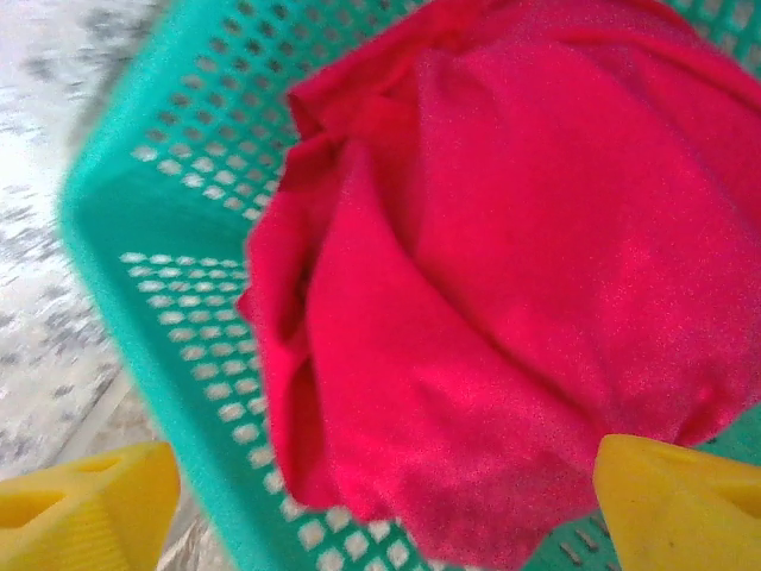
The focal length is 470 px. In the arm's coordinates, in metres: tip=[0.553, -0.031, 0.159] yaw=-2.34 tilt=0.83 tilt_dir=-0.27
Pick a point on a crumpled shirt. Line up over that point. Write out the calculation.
Crumpled shirt: pixel (511, 262)
Spot straight below the gripper: (455, 446)
Offset right in the image ≈ 0.021 m
Offset up in the image ≈ 0.049 m
Image right, in the arm's axes = (cos(yaw), sin(yaw)) = (cos(-2.34), sin(-2.34)) = (-0.696, -0.718)
Image up, in the arm's axes = (-sin(yaw), cos(yaw)) = (0.718, -0.696)
Move = offset right * image right + offset up * image up = 0.021 * (-0.696, -0.718) + 0.049 * (0.718, -0.696) = (0.021, -0.049) m
New position = tip + move = (0.553, -0.031) + (0.021, -0.049) = (0.574, -0.080) m
Length of the move = sqrt(0.021^2 + (-0.049)^2) = 0.053 m
Already lined up (within 0.02 m)? 0.053 >= 0.02, so no
